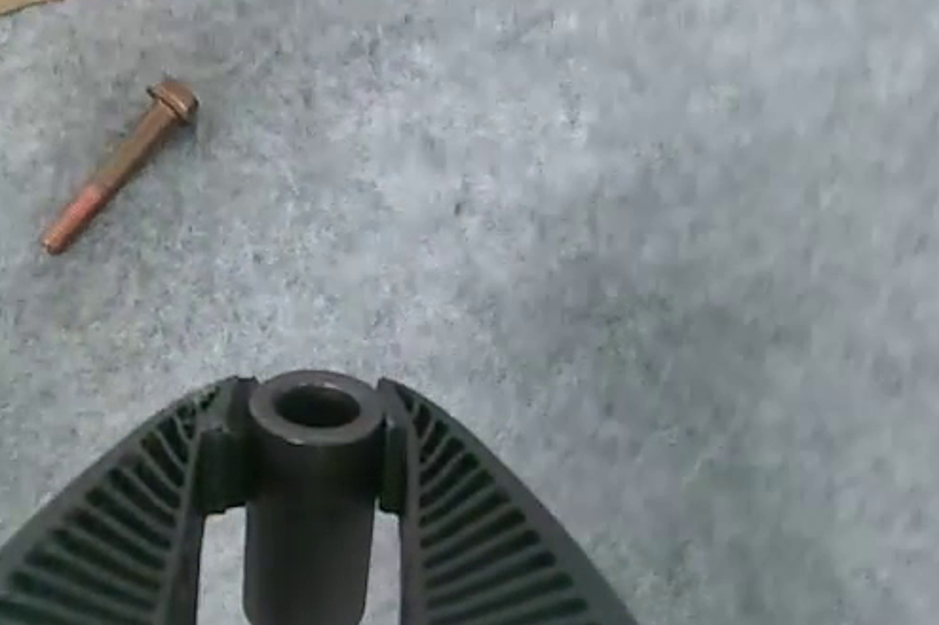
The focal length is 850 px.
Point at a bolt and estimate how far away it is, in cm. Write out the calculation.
Position in the image: (173, 107)
Opposite edges: (44, 234), (187, 87)
Size in pixels = sqrt((187 - 44)**2 + (234 - 87)**2) = 205 px
Physical size ~ 7.2 cm
Distance = focal length * physical size / size in pixels = 850 * 7.2 / 205 = 29.9 cm
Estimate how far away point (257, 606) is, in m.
0.136
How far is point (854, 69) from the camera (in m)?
0.293
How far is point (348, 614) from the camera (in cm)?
13.7
